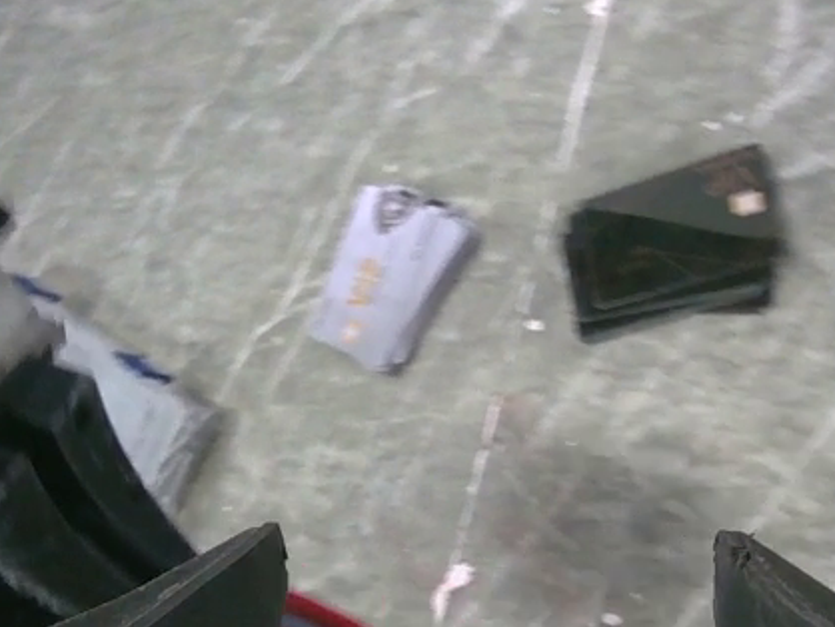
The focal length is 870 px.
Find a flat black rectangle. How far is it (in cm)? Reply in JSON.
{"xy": [672, 240], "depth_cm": 38.5}
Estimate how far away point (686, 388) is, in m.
0.385
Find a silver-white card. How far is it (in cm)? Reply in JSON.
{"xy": [392, 272], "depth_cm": 44.5}
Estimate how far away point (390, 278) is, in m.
0.445
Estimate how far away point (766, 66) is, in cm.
38.6
